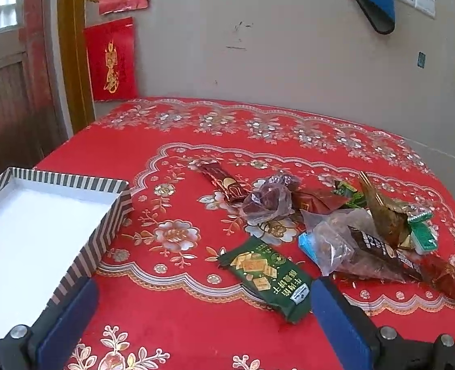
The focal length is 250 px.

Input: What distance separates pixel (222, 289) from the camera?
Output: 20.2 centimetres
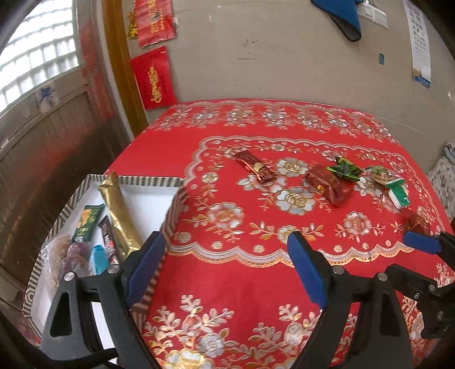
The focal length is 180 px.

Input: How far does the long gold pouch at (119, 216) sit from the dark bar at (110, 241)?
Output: 4.4 centimetres
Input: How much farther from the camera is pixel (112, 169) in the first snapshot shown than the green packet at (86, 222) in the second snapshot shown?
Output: 12.4 centimetres
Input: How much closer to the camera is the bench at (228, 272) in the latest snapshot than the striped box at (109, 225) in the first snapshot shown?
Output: 4.3 centimetres
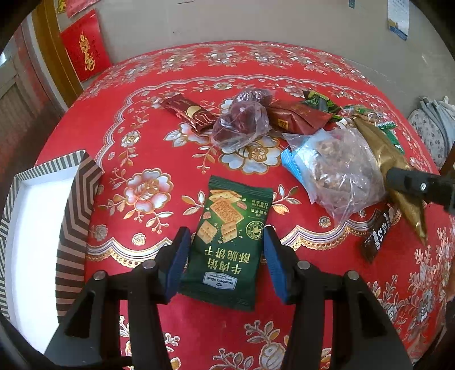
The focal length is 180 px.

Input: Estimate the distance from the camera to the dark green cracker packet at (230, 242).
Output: 11.2 centimetres
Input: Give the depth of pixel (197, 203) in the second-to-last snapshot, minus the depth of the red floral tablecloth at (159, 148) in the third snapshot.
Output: 8.0 centimetres
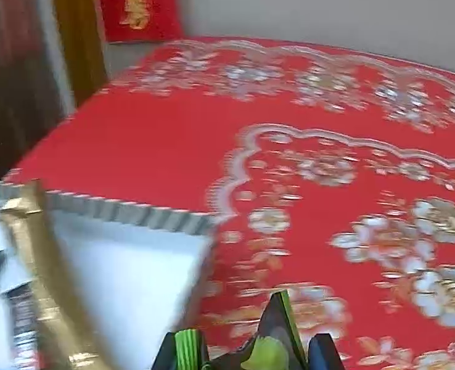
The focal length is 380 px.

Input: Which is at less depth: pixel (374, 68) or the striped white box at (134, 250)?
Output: the striped white box at (134, 250)
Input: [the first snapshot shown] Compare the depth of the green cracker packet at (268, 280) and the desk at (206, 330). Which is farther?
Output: the green cracker packet
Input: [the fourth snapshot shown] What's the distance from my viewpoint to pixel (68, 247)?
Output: 25.1 centimetres
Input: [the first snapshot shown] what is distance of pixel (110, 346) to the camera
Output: 14.4 centimetres
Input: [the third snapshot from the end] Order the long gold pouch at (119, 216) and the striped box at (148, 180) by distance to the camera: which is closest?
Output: the long gold pouch
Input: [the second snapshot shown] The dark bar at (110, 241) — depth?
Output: 19.4 centimetres
